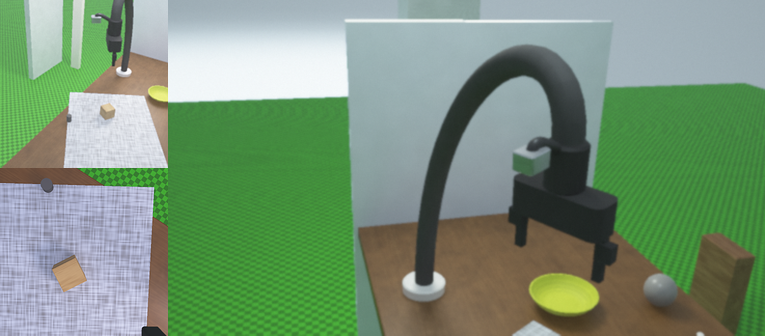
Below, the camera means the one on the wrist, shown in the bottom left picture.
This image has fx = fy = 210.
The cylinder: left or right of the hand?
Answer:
left
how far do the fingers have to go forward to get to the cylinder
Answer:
26.7 centimetres
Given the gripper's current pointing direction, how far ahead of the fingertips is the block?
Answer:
25.3 centimetres
